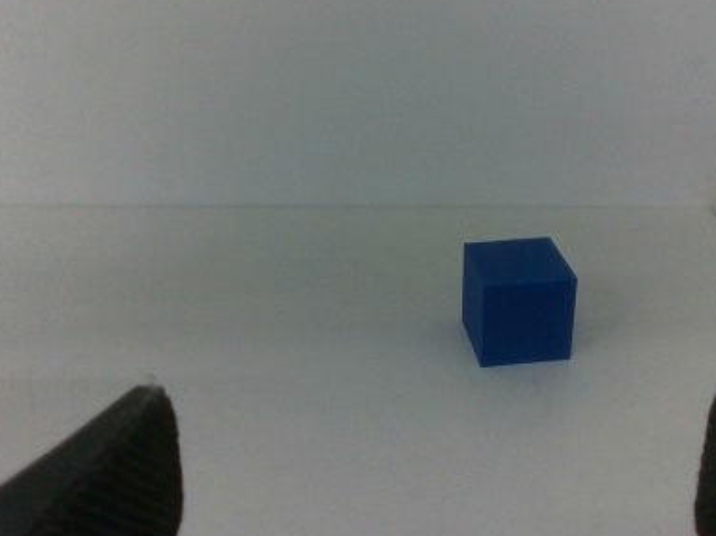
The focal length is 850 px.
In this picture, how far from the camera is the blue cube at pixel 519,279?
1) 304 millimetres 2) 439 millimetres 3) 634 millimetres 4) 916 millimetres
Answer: 2
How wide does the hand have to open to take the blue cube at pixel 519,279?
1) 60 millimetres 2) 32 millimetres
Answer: 1
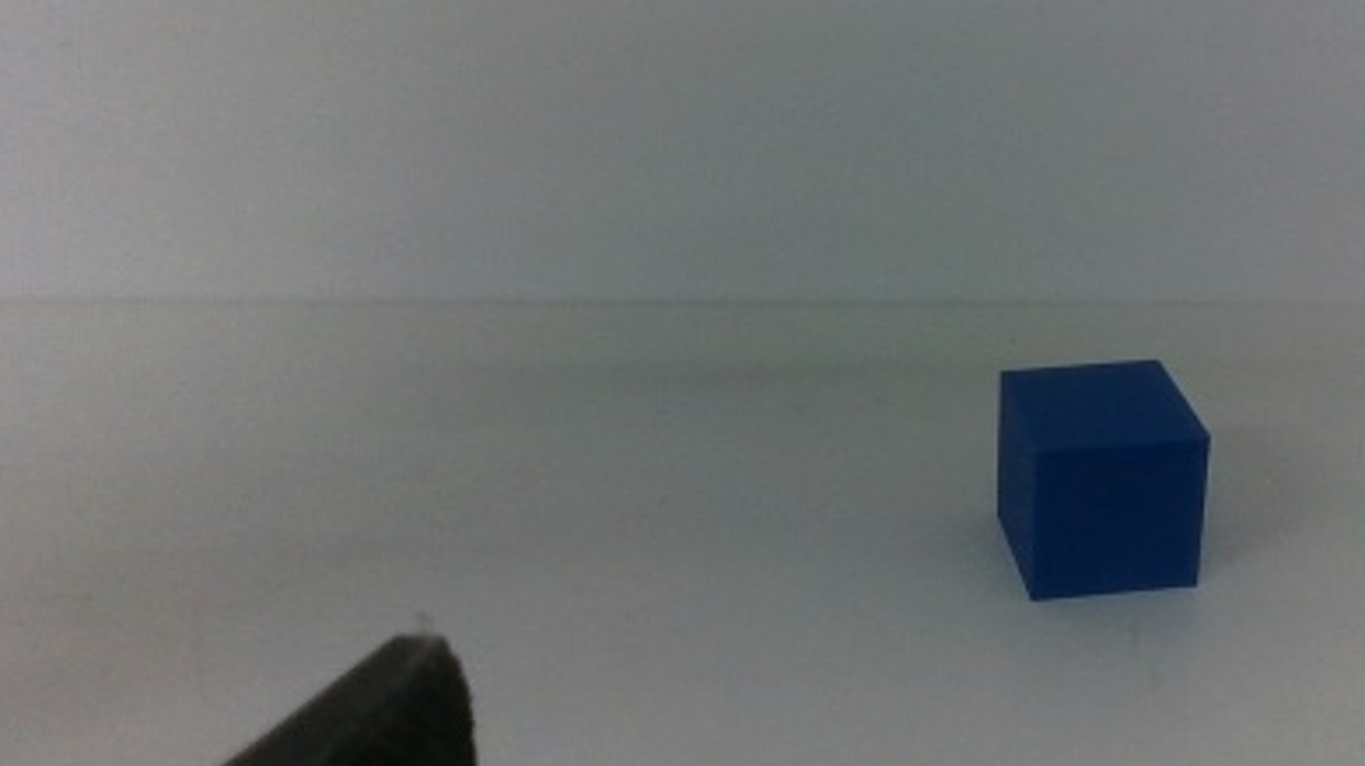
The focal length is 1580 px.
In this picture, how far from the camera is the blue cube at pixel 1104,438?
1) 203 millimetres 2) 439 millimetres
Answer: 2
